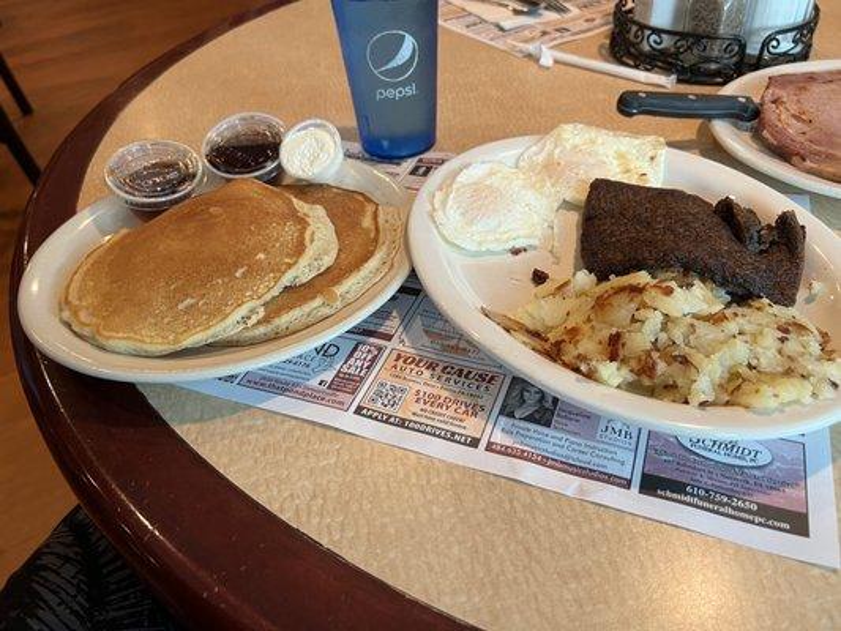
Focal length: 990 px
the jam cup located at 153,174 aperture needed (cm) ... 6.5
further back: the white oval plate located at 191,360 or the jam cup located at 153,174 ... jam cup
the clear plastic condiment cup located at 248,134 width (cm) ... 5.7
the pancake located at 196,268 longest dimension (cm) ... 15.8
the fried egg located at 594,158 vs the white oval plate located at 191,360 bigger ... white oval plate
